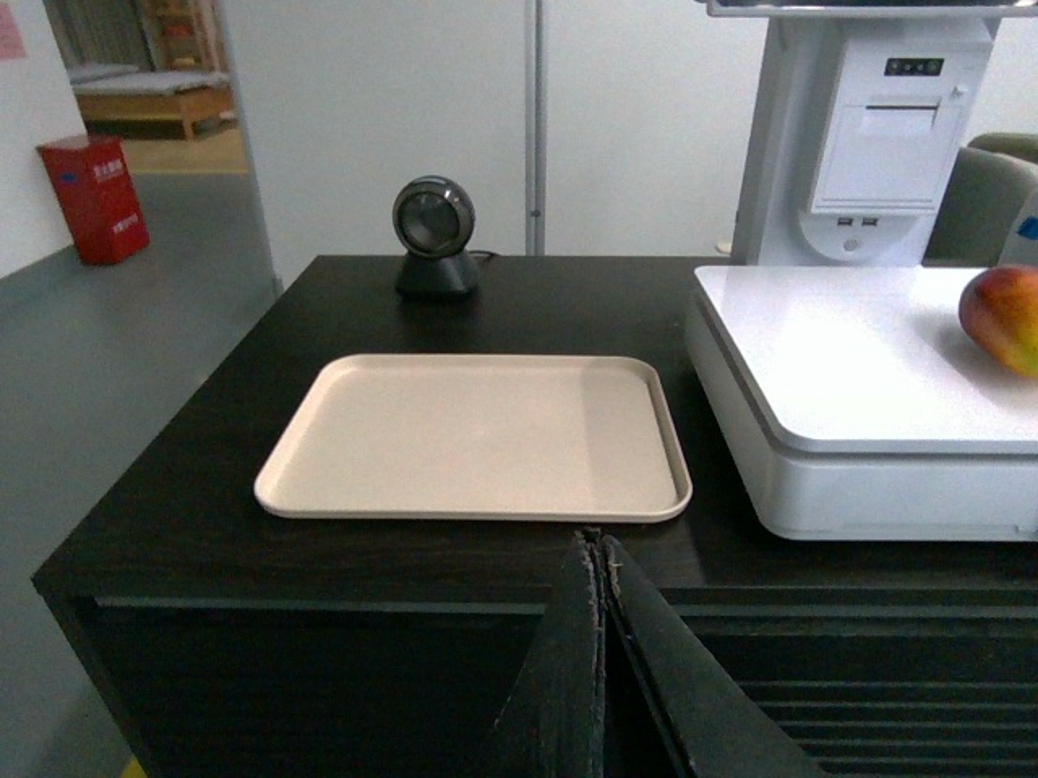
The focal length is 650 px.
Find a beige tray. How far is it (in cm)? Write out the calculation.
Position in the image: (394, 436)
Endpoints: (283, 434), (677, 441)
Size in the image = sqrt((677 - 283)^2 + (441 - 434)^2) = 394 px
Physical size: about 30.3 cm
Distance = focal length * physical size / size in the image = 650 * 30.3 / 394 = 50.0 cm
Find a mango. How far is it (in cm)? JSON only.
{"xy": [999, 299], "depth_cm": 42.2}
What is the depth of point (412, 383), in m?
0.593
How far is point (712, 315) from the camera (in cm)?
52.3
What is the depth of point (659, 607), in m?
0.082
